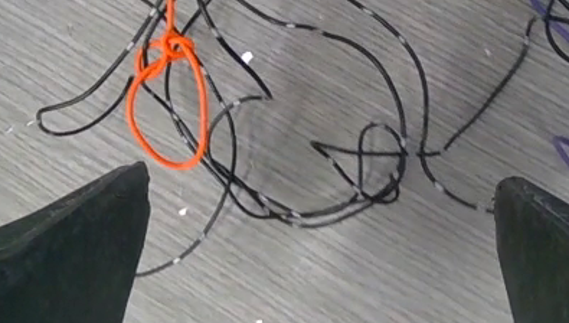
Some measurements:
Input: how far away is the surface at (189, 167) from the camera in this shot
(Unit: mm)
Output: 234 millimetres
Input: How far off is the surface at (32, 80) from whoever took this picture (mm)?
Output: 245 millimetres
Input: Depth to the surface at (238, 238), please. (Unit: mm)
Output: 233 millimetres
